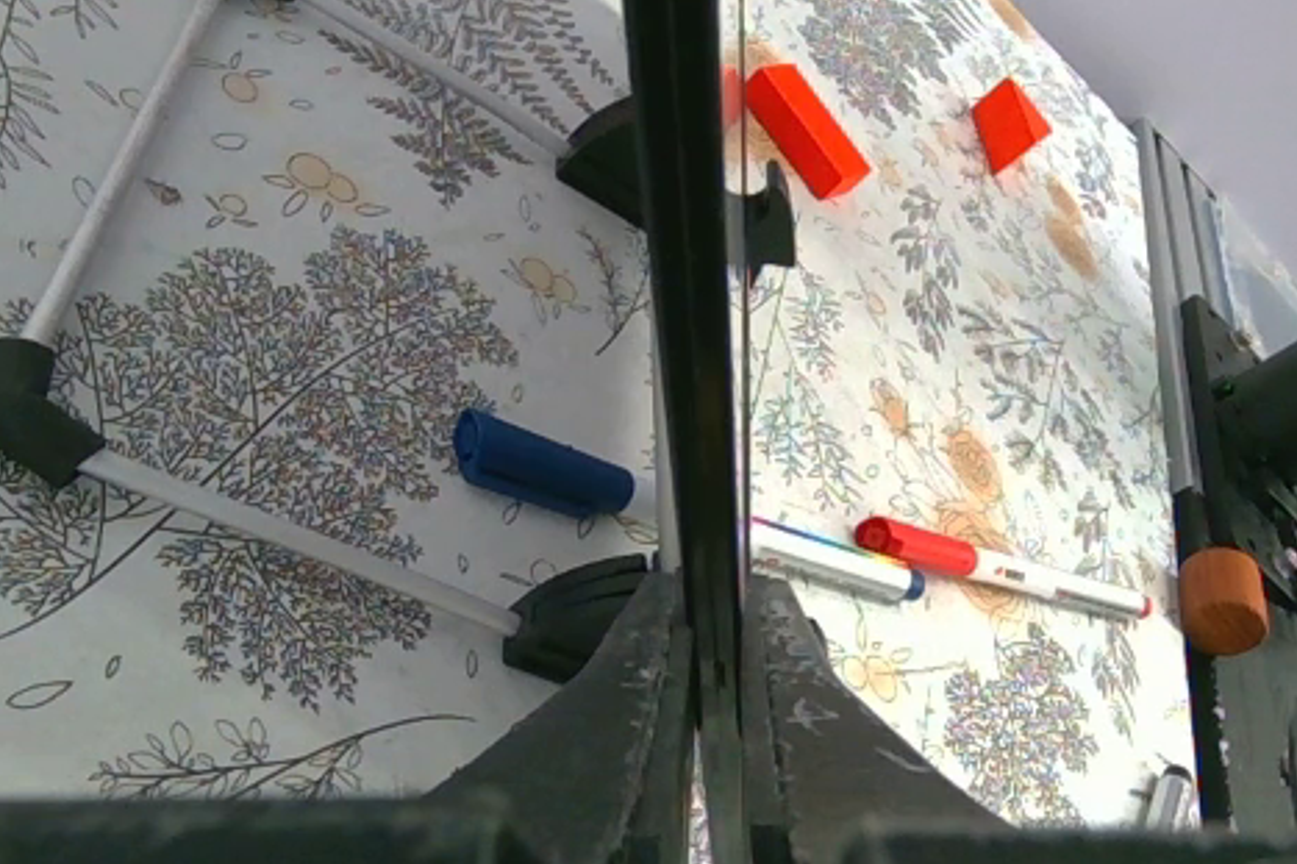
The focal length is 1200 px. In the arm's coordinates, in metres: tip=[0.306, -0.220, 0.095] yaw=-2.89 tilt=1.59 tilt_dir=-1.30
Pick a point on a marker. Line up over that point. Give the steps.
Marker: pixel (917, 545)
Spot straight below the gripper: (392, 838)
Offset right in the picture ≈ 0.133 m
Offset up in the picture ≈ 0.120 m
Picture right, in the arm's axes = (cos(yaw), sin(yaw)) = (cos(-2.89), sin(-2.89)) = (-0.969, -0.249)
Picture up, in the arm's axes = (-sin(yaw), cos(yaw)) = (0.249, -0.969)
Move = offset right × picture right + offset up × picture up = 0.133 × (-0.969, -0.249) + 0.120 × (0.249, -0.969) = (-0.099, -0.149) m
Goal = tip + move = (0.306, -0.220) + (-0.099, -0.149) = (0.207, -0.369) m
Length of the move = √((-0.099)² + (-0.149)²) = 0.179 m
Already lined up (within 0.02 m)? 0.179 ≥ 0.02, so no
